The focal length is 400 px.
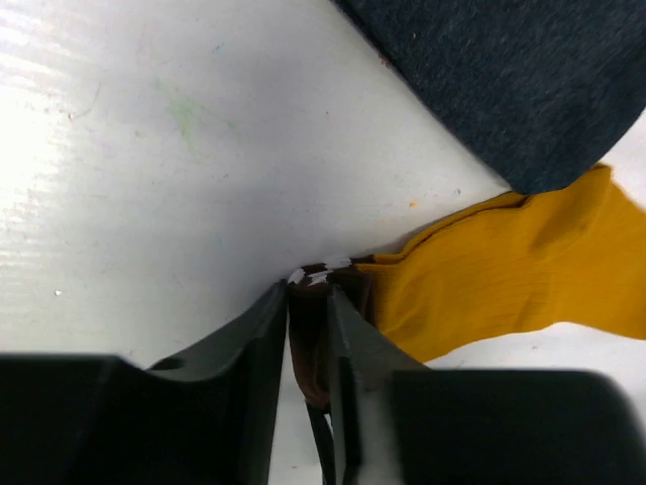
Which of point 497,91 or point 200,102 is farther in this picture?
point 497,91

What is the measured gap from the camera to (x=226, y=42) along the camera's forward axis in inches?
4.21

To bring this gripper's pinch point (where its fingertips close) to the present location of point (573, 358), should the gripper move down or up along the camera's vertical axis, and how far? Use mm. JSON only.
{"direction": "down", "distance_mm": 63}

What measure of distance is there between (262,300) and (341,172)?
0.171ft

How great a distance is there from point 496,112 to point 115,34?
125mm

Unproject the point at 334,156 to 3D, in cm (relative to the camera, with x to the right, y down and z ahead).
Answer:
(0.4, -3.0, 13.5)

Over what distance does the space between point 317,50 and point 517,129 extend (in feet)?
0.274

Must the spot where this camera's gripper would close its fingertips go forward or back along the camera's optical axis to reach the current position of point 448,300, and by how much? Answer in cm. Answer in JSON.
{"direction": "forward", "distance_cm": 3.7}

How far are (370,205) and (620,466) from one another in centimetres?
12.6

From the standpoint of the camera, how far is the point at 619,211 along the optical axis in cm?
19.6

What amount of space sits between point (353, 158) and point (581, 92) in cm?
9.4

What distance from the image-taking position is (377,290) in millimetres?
161

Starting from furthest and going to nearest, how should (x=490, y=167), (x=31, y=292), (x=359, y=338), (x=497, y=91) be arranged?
(x=490, y=167) → (x=497, y=91) → (x=31, y=292) → (x=359, y=338)

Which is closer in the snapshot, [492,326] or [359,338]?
[359,338]

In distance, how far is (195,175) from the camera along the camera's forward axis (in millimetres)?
120

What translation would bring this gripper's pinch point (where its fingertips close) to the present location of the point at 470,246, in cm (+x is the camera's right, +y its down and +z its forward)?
(7.2, -1.7, 2.6)

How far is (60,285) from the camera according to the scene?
0.120 m

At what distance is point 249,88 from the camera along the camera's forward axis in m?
0.114

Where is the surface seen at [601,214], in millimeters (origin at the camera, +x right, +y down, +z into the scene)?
(135, -15, 189)

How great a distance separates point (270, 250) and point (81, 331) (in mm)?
68

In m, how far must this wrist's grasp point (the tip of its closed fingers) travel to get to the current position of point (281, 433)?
0.089

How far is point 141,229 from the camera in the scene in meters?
0.122

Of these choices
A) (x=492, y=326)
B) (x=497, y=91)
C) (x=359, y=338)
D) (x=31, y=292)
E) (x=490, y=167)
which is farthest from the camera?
(x=492, y=326)

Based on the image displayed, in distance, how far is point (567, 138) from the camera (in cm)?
15.5

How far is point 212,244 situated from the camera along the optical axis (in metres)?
0.133

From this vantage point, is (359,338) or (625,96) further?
(625,96)

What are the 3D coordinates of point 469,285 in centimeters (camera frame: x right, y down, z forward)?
(7.0, 1.9, 18.7)
